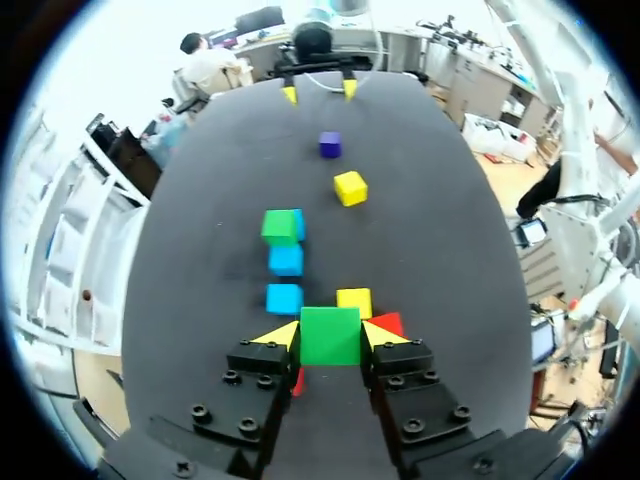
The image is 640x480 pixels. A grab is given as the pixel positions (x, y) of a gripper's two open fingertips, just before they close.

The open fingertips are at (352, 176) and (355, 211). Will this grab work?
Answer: Yes

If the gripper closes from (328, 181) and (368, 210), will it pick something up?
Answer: Yes

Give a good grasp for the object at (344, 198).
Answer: [[332, 199], [367, 186]]

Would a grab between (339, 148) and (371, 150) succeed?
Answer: No

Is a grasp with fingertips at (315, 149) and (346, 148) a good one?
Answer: Yes

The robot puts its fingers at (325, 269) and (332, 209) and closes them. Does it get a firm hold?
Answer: No

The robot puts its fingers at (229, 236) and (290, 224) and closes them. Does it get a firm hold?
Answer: No

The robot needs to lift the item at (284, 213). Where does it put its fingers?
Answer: [[262, 246], [307, 244]]

